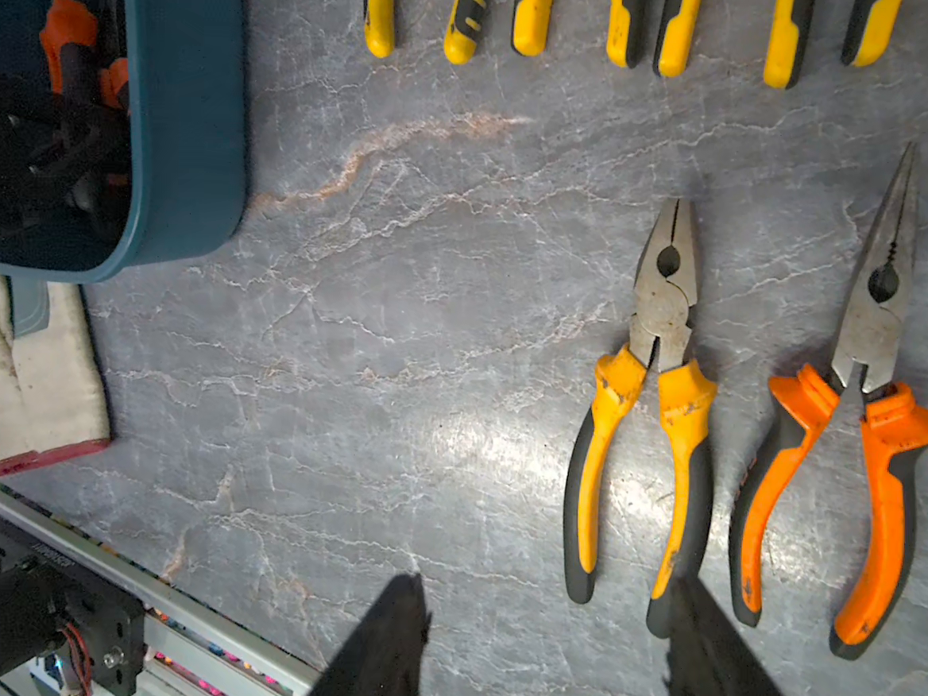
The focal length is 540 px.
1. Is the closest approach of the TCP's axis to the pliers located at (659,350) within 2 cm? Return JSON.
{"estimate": false}
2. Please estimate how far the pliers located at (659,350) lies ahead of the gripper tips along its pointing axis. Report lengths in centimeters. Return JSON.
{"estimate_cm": 11.3}
